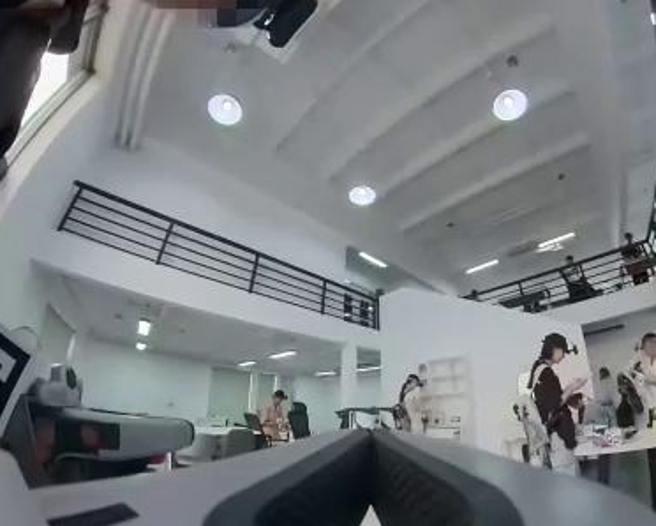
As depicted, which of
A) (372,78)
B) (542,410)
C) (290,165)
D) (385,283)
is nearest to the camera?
(542,410)

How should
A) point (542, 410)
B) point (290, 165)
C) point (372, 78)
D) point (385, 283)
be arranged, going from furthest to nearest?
point (385, 283) → point (290, 165) → point (372, 78) → point (542, 410)

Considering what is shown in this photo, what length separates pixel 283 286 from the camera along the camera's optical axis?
5.049 m

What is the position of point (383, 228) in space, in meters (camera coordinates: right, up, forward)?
(1.470, 0.945, 7.075)

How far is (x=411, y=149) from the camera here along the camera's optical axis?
5256mm

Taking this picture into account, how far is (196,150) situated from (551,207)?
27.021ft

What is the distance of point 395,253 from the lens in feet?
23.372

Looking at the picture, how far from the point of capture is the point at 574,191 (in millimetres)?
4859

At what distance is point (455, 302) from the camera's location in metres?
4.346

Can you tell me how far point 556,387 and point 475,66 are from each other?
479.5cm

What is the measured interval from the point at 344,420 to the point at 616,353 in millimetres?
5242

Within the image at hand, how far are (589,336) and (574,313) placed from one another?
32.35 inches

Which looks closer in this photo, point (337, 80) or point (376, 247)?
point (337, 80)

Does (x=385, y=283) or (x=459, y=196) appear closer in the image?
(x=459, y=196)

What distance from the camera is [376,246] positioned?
6.771m

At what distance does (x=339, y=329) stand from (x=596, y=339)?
5.163 m

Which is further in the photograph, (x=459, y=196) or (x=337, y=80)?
(x=459, y=196)

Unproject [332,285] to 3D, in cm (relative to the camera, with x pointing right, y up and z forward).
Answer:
(8.6, -45.7, 558.5)

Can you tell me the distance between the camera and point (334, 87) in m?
4.279

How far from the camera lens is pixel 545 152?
174.26 inches

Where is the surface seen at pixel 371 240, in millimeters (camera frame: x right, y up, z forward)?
(1079, 571, 6707)

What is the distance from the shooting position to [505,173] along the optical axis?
515.2 cm

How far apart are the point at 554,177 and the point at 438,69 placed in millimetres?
3755
